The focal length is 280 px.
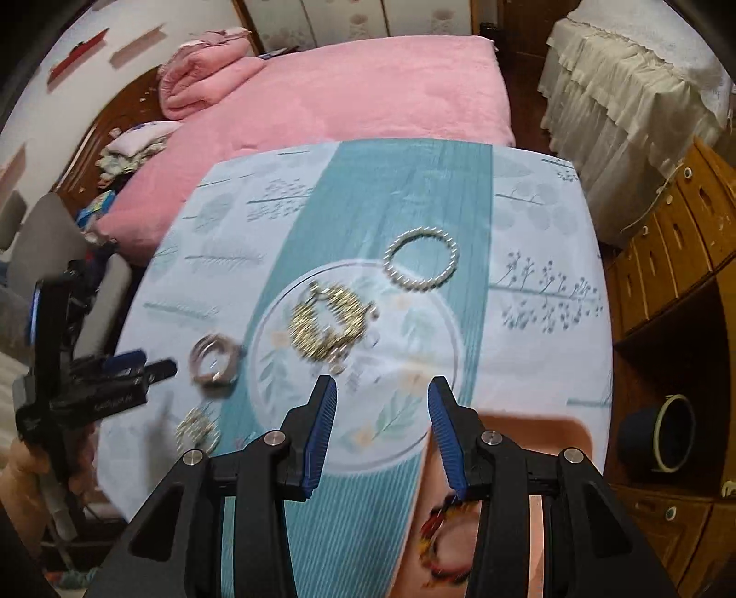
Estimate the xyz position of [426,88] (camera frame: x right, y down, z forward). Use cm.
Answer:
(15.1, -72.4, 66.9)

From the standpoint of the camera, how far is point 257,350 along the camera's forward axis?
269mm

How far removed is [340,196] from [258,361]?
0.222 metres

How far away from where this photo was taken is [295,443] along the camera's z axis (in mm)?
79

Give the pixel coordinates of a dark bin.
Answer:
[657,437]

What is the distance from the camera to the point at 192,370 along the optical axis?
27.0cm

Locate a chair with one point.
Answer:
(46, 239)

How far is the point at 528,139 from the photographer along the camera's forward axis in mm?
1263

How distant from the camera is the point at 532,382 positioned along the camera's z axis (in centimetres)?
21.5

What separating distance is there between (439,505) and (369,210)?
311 millimetres

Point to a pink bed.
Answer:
[359,88]

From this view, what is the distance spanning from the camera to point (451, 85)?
0.660m

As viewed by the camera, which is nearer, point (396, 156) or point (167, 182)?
point (396, 156)

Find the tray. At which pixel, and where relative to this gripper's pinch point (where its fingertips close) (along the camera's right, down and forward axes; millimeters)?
[533,423], offset (114, 43, 48)

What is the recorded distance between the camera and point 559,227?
268 millimetres

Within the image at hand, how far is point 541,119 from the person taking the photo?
1339mm

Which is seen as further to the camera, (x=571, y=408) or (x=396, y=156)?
(x=396, y=156)

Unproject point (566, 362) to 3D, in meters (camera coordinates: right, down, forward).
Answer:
(0.171, 0.041, 0.215)

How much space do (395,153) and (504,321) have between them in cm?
27.8

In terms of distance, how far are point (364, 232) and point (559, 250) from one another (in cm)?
21.9

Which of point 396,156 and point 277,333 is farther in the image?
point 396,156
